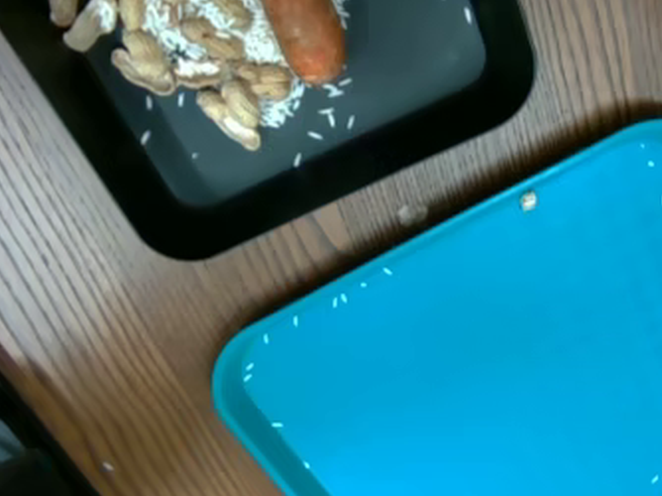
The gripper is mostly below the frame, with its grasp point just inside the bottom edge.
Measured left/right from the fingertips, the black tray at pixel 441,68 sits 1.3 inches to the right.
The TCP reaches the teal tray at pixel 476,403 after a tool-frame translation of 2.5 inches to the right, 7.0 inches down and 9.6 inches forward.
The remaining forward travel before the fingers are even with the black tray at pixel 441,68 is 9.4 inches.
